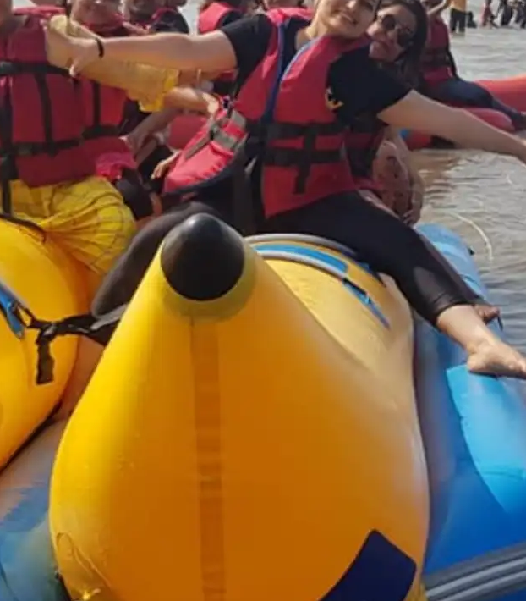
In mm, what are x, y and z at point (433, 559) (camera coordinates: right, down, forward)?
(287, 437, 2346)

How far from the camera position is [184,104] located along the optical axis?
3.66 metres

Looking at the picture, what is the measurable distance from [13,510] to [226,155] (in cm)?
111

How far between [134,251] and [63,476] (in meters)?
0.98

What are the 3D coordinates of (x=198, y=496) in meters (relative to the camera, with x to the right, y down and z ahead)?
(-0.09, 0.27, 1.89)

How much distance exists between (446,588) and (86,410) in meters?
0.72

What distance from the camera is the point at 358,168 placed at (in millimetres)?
3461

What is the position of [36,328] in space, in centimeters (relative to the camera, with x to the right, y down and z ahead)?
(-47, 6, 283)

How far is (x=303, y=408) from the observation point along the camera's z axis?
193cm

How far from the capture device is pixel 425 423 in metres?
2.85

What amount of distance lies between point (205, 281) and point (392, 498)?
19.7 inches

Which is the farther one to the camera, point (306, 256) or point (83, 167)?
point (83, 167)

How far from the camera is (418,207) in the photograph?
4.01 meters

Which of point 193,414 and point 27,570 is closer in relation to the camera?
point 193,414

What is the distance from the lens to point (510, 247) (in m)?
6.04

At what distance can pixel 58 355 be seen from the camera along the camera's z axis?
9.82ft

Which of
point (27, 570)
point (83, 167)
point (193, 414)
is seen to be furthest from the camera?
point (83, 167)

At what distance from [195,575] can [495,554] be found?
68cm

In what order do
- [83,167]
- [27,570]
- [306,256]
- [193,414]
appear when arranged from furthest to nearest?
[83,167], [306,256], [27,570], [193,414]

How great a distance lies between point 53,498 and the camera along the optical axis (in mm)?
2082

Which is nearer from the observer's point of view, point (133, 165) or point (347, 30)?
point (347, 30)

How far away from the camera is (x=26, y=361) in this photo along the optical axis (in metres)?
2.79

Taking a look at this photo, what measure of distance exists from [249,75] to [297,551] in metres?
1.52
